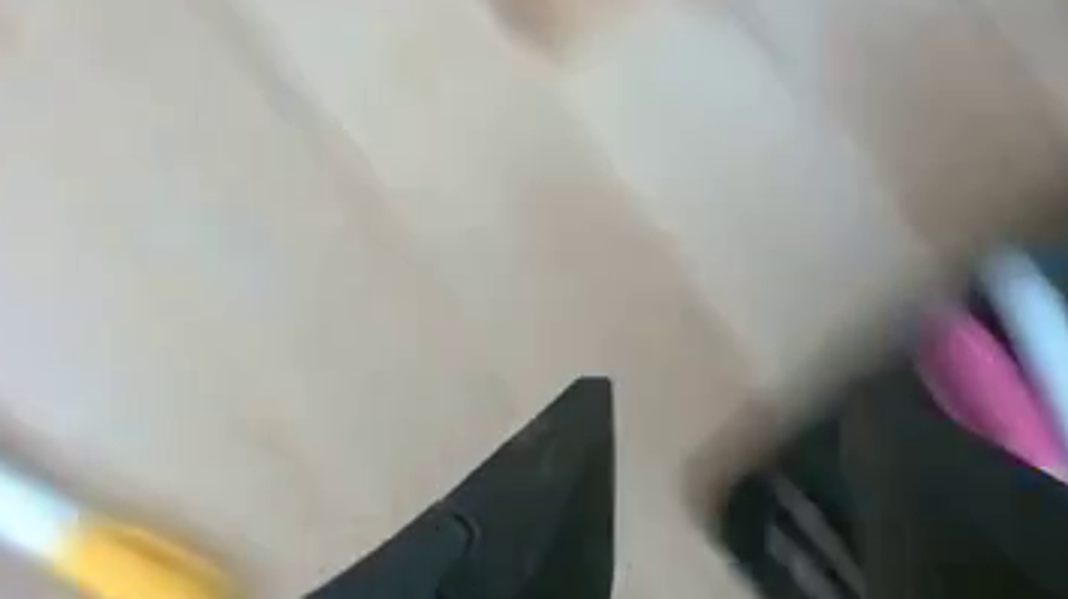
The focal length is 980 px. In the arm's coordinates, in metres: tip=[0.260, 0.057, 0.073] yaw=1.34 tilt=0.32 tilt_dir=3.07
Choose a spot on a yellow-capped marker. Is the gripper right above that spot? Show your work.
Yellow-capped marker: pixel (28, 525)
Where the gripper would land: (709, 314)
Error right in the picture ≈ -0.138 m
Error up in the picture ≈ -0.045 m
Picture right, in the arm's axes = (cos(yaw), sin(yaw)) = (cos(1.34), sin(1.34)) = (0.229, 0.973)
Picture up, in the arm's axes = (-sin(yaw), cos(yaw)) = (-0.973, 0.229)
Move = error right × picture right + error up × picture up = -0.138 × (0.229, 0.973) + (-0.045) × (-0.973, 0.229) = (0.012, -0.145) m
New position = tip + move = (0.260, 0.057) + (0.012, -0.145) = (0.272, -0.088) m
Length of the move = √(0.012² + (-0.145)²) = 0.145 m
Lined up (within 0.02 m)? 0.145 ≥ 0.02, so no
